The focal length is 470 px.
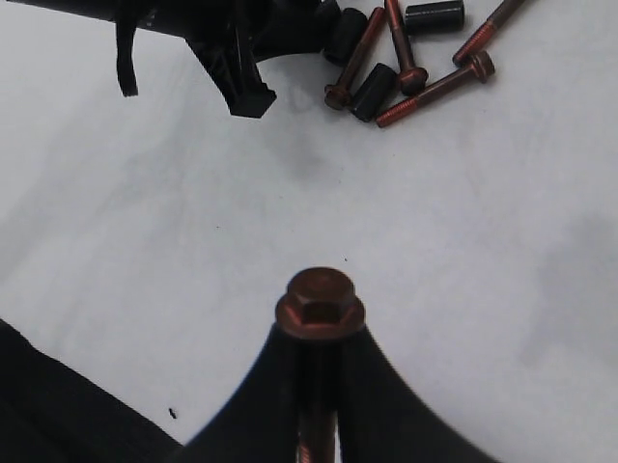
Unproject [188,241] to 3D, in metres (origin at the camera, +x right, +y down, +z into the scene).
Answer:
(-0.087, 0.021, 0.326)

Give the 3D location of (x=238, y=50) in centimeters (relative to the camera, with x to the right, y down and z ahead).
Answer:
(-4.0, -8.2, 24.4)

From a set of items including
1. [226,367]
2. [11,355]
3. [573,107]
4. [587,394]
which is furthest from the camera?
[11,355]

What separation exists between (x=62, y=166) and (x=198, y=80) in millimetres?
134

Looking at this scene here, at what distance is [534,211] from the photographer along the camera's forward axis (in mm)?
253

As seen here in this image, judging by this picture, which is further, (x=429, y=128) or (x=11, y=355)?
(x=11, y=355)

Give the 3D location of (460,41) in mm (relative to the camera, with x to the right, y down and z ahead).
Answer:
(87, -102, 288)

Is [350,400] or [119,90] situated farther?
[119,90]

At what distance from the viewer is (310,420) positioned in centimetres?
10.3

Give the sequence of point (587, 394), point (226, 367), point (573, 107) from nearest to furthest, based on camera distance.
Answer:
point (587, 394), point (573, 107), point (226, 367)

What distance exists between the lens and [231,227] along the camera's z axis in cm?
31.7

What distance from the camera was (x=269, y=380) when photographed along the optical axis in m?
0.087

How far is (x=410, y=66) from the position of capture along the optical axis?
0.286m

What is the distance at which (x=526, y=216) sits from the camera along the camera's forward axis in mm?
254

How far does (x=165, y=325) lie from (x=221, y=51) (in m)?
0.181

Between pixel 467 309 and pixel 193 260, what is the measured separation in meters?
0.178

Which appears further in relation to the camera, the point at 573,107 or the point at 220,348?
the point at 220,348

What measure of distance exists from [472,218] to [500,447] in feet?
0.379

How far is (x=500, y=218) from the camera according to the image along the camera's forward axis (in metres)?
0.258

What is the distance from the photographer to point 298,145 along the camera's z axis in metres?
0.313

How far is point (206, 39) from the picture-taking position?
0.844 ft

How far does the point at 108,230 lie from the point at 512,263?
0.908 ft

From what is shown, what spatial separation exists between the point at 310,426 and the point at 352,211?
0.192 meters
